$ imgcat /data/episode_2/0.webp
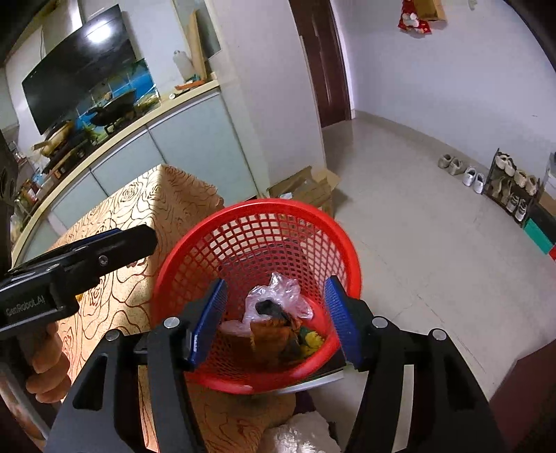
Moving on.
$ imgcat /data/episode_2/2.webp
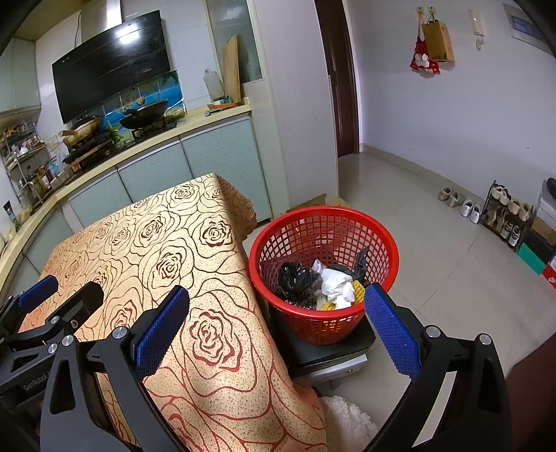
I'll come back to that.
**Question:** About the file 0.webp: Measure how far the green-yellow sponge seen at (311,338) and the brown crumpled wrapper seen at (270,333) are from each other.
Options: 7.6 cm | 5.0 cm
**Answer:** 5.0 cm

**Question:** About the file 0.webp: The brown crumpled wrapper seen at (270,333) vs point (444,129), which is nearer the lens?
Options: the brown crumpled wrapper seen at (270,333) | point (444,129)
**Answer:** the brown crumpled wrapper seen at (270,333)

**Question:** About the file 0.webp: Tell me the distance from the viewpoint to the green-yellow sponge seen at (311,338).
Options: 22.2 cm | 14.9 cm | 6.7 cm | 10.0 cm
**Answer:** 22.2 cm

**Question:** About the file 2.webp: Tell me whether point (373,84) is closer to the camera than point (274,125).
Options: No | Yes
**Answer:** No

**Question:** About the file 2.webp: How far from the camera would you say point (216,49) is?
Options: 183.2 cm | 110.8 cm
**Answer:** 110.8 cm

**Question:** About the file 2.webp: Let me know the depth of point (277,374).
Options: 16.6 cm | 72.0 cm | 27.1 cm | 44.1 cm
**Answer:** 16.6 cm

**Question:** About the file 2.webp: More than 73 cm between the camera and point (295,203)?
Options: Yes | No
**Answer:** Yes

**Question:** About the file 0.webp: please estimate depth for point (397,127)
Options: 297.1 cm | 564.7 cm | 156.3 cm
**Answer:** 156.3 cm

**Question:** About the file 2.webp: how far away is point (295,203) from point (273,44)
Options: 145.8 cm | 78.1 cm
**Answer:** 78.1 cm

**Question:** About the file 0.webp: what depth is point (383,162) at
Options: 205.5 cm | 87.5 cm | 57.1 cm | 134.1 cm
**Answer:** 134.1 cm

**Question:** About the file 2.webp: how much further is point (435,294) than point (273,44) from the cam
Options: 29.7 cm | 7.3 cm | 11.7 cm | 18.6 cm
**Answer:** 18.6 cm

